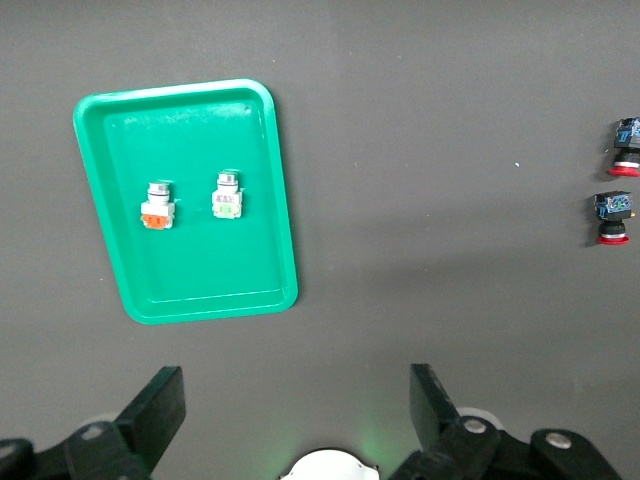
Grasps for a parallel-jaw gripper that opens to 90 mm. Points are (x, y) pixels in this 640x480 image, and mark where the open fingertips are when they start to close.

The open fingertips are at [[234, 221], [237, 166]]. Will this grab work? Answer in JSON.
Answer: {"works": true}

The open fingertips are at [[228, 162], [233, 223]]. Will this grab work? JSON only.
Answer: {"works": true}

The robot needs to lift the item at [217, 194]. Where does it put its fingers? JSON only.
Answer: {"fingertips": [[209, 192], [250, 194]]}

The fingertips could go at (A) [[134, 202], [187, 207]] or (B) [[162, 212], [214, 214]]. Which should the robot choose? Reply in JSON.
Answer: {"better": "A", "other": "finger_hits_object"}

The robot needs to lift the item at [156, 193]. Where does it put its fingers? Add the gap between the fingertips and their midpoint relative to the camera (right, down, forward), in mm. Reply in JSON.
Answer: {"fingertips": [[139, 202], [182, 205]], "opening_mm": 61, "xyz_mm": [-233, -58, 557]}

